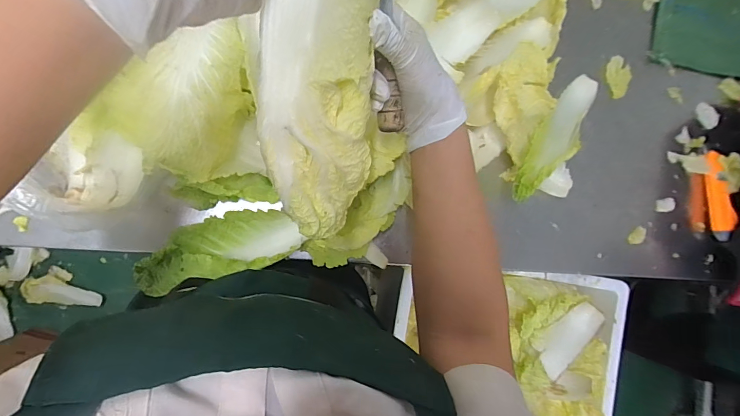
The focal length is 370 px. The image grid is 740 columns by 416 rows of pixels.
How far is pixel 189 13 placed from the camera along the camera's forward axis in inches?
8.12

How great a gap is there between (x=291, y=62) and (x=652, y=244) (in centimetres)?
62.3

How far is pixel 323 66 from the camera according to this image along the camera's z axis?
0.252 metres

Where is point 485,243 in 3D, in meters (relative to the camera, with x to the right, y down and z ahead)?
(0.102, 0.032, 0.327)

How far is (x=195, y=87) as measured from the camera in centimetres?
38.8

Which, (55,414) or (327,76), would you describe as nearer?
(55,414)

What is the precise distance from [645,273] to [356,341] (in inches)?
21.46

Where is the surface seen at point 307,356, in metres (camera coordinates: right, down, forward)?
(-0.038, 0.091, 0.225)

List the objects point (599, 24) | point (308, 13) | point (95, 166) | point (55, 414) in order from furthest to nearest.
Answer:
point (599, 24) > point (95, 166) > point (308, 13) > point (55, 414)

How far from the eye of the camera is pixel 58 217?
377 mm

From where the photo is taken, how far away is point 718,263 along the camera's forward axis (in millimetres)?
598

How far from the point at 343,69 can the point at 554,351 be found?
56.1 centimetres

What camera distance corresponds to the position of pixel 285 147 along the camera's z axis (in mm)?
269

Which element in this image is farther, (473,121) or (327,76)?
(473,121)

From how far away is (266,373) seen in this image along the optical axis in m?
0.213

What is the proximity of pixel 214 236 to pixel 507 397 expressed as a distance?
382mm

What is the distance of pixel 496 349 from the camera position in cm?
32.2

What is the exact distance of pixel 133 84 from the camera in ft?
1.293

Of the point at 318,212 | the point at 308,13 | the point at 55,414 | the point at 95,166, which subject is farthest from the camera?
the point at 95,166

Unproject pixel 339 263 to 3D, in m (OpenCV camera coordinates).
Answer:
(-0.041, 0.074, 0.488)

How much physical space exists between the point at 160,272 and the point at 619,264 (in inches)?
26.11

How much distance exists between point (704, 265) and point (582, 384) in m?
0.299

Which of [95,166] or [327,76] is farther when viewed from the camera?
[95,166]
